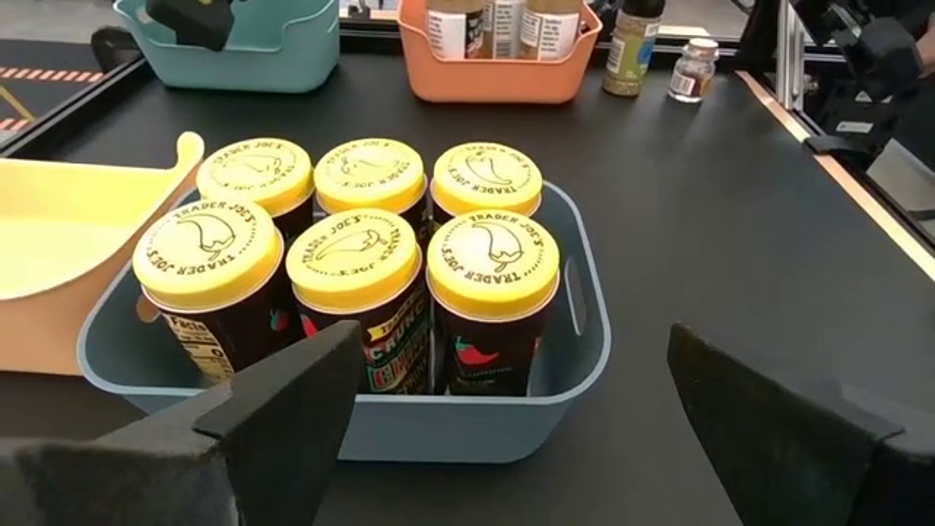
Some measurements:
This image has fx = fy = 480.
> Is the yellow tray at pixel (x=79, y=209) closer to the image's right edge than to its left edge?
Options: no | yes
no
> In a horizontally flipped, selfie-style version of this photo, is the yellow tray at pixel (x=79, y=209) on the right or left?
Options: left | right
right
